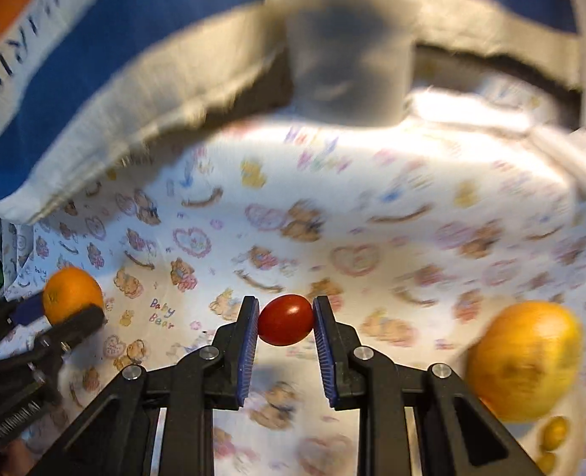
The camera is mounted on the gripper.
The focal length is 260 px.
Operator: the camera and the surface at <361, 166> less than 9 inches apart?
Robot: yes
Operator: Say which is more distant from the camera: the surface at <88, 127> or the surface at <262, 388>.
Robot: the surface at <262, 388>
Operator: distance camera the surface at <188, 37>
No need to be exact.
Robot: about 4 inches
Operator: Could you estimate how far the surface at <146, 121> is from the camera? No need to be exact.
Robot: about 5 inches
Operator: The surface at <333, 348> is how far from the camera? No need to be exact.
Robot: about 3 inches
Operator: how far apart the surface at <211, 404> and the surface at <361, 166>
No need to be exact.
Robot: about 5 inches
